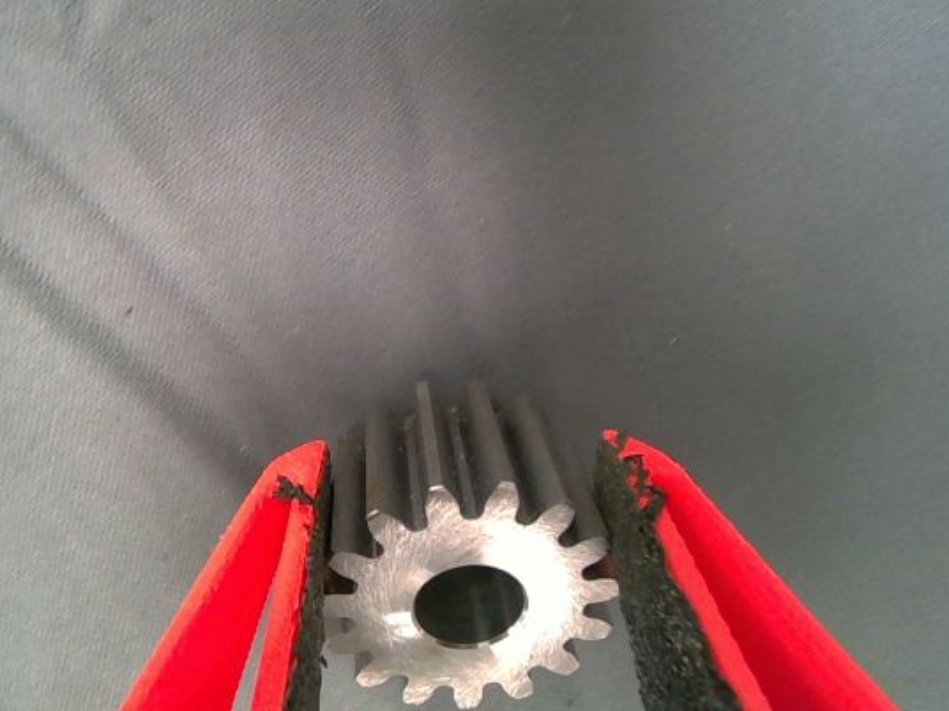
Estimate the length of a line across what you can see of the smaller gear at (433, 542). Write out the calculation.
Actual size ≈ 3.4 cm
Edges: (331, 536), (605, 554)
Size in pixels = √((605 - 331)² + (554 - 536)²) = 275 px
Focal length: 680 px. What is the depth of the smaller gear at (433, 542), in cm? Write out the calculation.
Distance = focal length × actual size / size in pixels = 680 × 3.4 / 275 = 8.4 cm
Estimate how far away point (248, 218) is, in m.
0.10
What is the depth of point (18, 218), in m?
0.10
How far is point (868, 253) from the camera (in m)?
0.12
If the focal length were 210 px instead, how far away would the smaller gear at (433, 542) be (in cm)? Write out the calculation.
Distance = focal length × actual size / size in pixels = 210 × 3.4 / 275 = 2.6 cm
